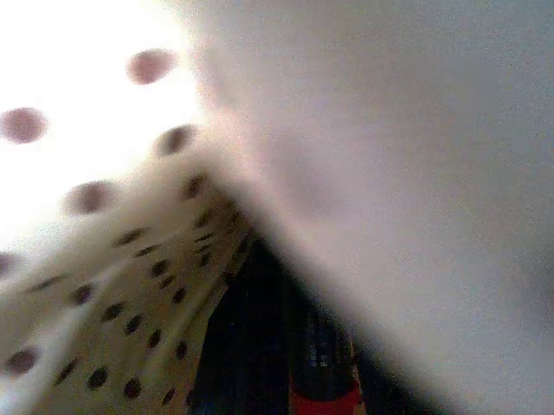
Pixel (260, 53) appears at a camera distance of 54 millimetres.
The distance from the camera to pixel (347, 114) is 62 millimetres.
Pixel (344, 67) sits 60 millimetres from the camera.
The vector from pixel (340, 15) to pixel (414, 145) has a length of 28 millimetres.
